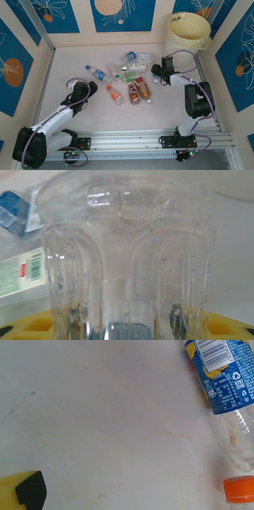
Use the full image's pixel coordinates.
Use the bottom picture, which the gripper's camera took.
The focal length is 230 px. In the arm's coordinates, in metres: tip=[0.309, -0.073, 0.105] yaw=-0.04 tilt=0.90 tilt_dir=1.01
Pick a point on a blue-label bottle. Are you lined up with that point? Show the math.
Blue-label bottle: pixel (224, 366)
Where the gripper would land if it went straight down: (91, 475)
Error right in the picture ≈ 0.095 m
Error up in the picture ≈ 0.090 m
Picture right, in the arm's axes = (cos(yaw), sin(yaw)) = (cos(-0.04), sin(-0.04)) = (0.999, -0.040)
Picture up, in the arm's axes = (-sin(yaw), cos(yaw)) = (0.040, 0.999)
Move = error right · picture right + error up · picture up = 0.095 · (0.999, -0.040) + 0.090 · (0.040, 0.999) = (0.099, 0.086) m
Goal = tip + move = (0.309, -0.073) + (0.099, 0.086) = (0.408, 0.013) m
Distance to move = √(0.099² + 0.086²) = 0.131 m
Lined up (within 0.02 m)? 0.131 ≥ 0.02, so no
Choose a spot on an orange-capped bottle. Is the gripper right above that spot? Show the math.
Orange-capped bottle: pixel (242, 490)
Where the gripper would land if it went straight down: (91, 475)
Error right in the picture ≈ 0.121 m
Error up in the picture ≈ -0.013 m
Picture right, in the arm's axes = (cos(yaw), sin(yaw)) = (cos(-0.04), sin(-0.04)) = (0.999, -0.040)
Picture up, in the arm's axes = (-sin(yaw), cos(yaw)) = (0.040, 0.999)
Move = error right · picture right + error up · picture up = 0.121 · (0.999, -0.040) + (-0.013) · (0.040, 0.999) = (0.120, -0.018) m
Goal = tip + move = (0.309, -0.073) + (0.120, -0.018) = (0.429, -0.091) m
Distance to move = √(0.120² + (-0.018)²) = 0.121 m
Lined up (within 0.02 m)? 0.121 ≥ 0.02, so no
